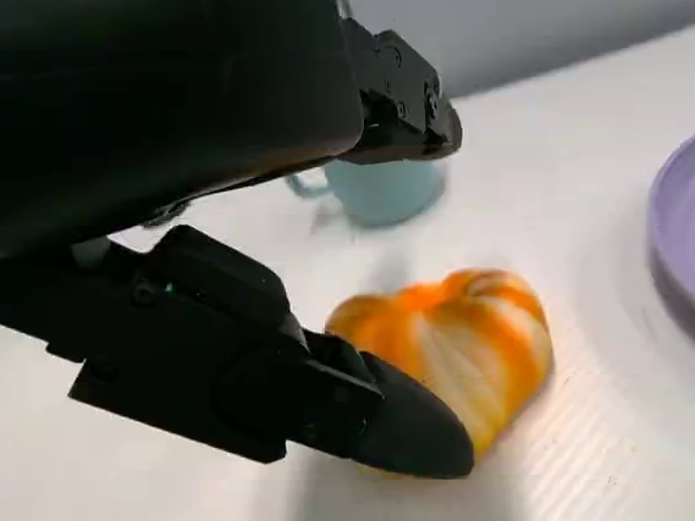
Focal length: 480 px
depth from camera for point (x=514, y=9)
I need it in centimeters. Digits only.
39.0

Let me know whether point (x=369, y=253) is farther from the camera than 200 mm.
yes

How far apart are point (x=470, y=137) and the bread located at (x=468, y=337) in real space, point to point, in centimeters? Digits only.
24.5

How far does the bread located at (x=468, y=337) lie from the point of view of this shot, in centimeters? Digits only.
17.7

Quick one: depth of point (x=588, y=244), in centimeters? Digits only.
24.4

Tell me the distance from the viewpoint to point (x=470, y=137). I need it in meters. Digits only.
0.379

